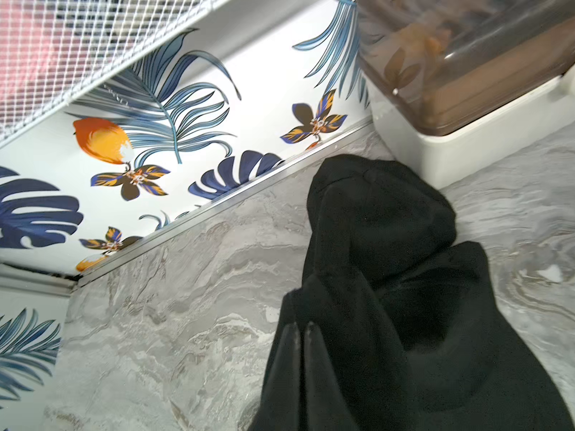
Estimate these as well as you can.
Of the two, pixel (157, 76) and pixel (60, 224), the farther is pixel (60, 224).
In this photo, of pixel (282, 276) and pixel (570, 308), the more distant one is pixel (282, 276).
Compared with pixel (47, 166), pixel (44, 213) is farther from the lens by 2.9 inches.
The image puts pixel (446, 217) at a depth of 11.0 inches.
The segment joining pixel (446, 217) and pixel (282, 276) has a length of 9.9 inches.
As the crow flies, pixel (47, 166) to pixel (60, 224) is 6.0 inches.
